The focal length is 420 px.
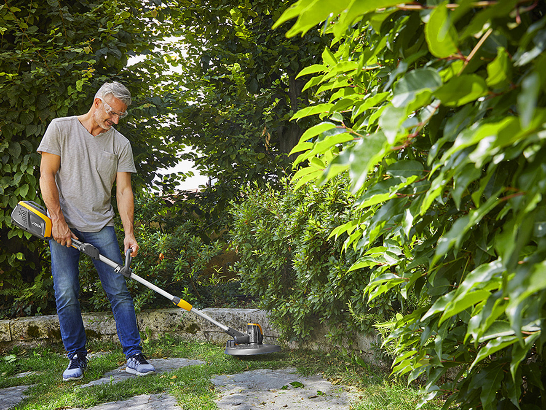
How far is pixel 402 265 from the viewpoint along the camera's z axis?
3.90 ft

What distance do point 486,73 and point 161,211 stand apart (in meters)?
4.78

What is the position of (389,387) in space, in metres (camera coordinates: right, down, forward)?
(0.68, 1.07, 2.45)

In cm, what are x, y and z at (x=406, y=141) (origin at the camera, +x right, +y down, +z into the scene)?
(29, -14, 90)

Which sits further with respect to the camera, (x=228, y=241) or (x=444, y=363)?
(x=228, y=241)

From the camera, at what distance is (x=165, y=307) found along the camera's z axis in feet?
15.1

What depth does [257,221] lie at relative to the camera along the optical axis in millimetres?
3613

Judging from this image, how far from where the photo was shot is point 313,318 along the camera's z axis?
3.31 meters

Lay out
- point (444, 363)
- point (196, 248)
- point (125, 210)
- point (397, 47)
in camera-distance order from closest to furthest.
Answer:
point (397, 47)
point (444, 363)
point (125, 210)
point (196, 248)

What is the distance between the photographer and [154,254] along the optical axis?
4.63 meters

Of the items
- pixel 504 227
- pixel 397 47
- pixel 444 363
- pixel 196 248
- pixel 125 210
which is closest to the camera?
pixel 504 227

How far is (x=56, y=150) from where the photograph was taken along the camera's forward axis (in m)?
3.28

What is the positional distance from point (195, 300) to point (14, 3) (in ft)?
12.1

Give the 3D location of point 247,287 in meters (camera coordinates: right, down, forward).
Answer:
(-0.23, 0.75, 3.80)

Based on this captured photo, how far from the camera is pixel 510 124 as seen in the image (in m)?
0.59

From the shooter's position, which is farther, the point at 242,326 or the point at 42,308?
the point at 42,308

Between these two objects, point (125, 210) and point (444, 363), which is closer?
point (444, 363)

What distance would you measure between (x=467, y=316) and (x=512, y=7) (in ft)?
2.44

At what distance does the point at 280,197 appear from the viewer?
3.60 metres

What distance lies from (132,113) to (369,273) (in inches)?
128

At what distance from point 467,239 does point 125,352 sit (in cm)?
307

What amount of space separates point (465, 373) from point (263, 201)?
7.64 ft

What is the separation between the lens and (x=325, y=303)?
10.2 ft
